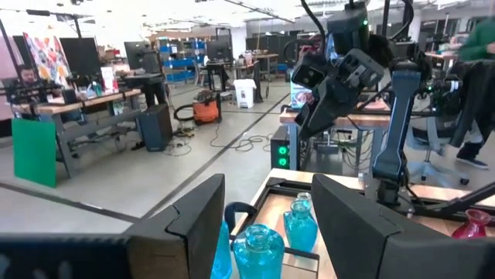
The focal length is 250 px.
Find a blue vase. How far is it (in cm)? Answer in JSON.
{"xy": [258, 243], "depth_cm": 32.5}
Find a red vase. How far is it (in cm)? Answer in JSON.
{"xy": [472, 229], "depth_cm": 55.4}
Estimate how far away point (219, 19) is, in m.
5.564
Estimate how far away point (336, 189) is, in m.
0.088
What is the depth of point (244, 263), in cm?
31.8
